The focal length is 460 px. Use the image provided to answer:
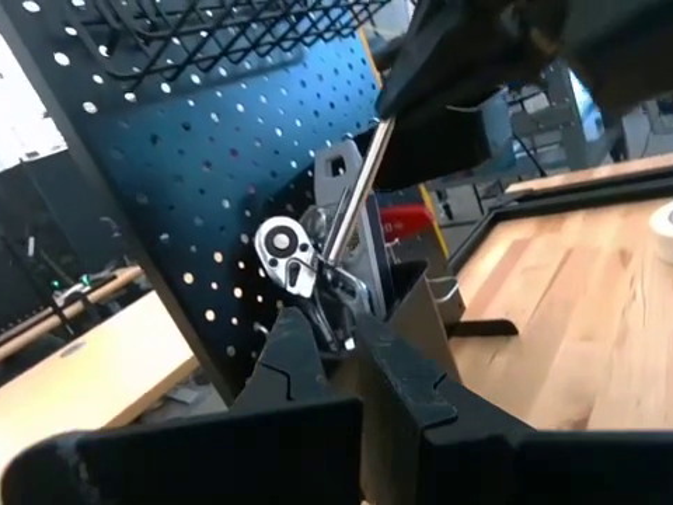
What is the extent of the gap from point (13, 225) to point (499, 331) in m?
2.50

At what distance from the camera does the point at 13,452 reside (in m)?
0.82

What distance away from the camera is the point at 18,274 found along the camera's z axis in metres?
2.18

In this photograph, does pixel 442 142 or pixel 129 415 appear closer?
pixel 442 142

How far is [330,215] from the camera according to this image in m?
0.30

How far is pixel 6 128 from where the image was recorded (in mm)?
2498

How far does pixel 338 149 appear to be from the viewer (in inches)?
12.31

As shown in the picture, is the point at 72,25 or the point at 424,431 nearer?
the point at 424,431

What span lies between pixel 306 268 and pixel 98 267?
2490mm

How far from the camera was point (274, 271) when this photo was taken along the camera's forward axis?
0.956 feet

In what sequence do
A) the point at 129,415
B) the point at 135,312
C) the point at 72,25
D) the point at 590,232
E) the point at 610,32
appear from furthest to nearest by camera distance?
the point at 135,312, the point at 129,415, the point at 590,232, the point at 72,25, the point at 610,32

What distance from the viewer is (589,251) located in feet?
1.89

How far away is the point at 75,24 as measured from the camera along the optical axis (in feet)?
0.75

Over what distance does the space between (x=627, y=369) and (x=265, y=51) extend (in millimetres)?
389

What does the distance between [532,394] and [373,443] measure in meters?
0.37

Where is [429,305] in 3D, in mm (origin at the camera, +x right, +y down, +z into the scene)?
(58, 33, 286)

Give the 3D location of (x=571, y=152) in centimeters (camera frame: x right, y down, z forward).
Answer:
(107.4, -45.9, 209.6)

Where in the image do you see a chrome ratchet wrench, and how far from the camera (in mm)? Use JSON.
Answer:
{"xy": [340, 211], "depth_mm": 288}
